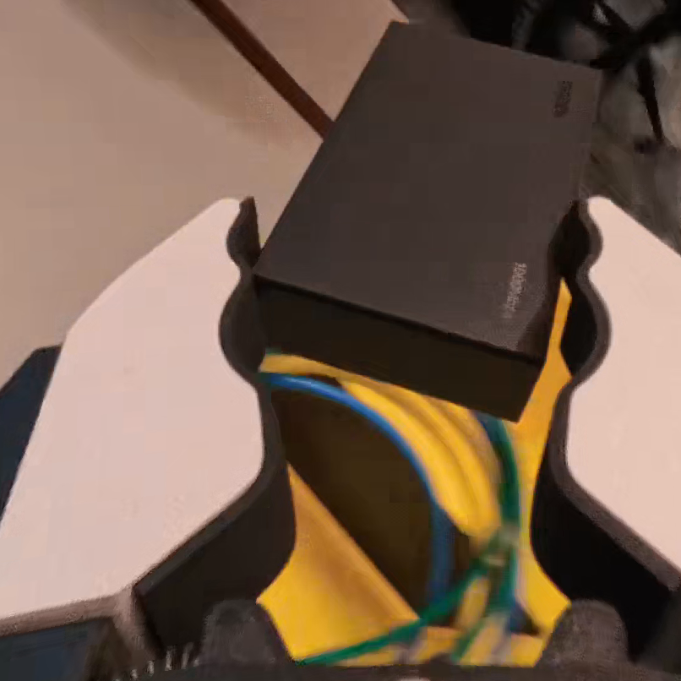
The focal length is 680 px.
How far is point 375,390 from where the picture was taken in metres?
0.271

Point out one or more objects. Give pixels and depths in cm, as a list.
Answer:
- yellow bin [331, 578]: 34.4 cm
- black switch [428, 192]: 13.0 cm

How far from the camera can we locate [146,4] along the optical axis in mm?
382

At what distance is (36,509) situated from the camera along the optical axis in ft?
0.250

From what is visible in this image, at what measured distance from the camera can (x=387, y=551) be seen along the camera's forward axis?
0.337 meters

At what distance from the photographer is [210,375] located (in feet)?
0.292

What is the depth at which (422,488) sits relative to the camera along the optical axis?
29.1cm

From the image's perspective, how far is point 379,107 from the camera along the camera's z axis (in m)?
0.141

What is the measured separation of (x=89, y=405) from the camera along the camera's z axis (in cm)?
8.7
